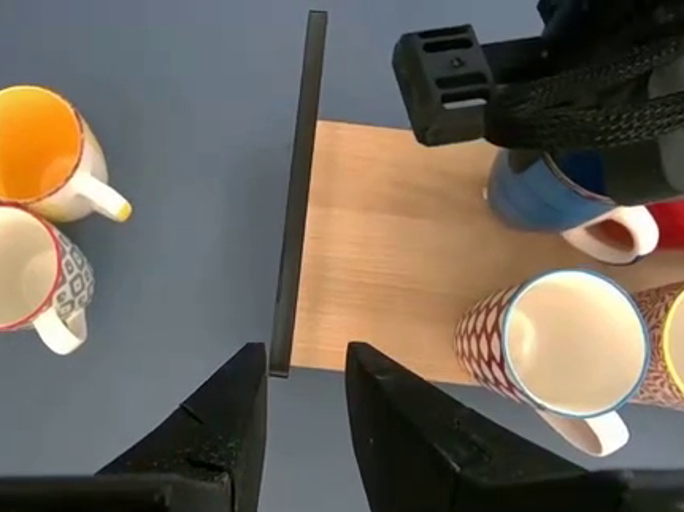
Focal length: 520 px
Prompt: Suppose a toy car drives from the white blue-rimmed mug at pixel (551, 338) straight to the photo's right side. Does it have to cross the middle of the photo?
(1) no (2) yes
Response: 1

Prompt: Which would be the incorrect pick if the instruction was 'take the one on the right in this view', the grey-patterned white mug at pixel (15, 278) or the white blue-rimmed mug at pixel (551, 338)?
(1) the white blue-rimmed mug (2) the grey-patterned white mug
Response: 2

Prompt: Were the grey-patterned white mug at pixel (15, 278) moved across to the gripper's other side, would it appear right of the gripper in the image?
(1) yes (2) no
Response: 1

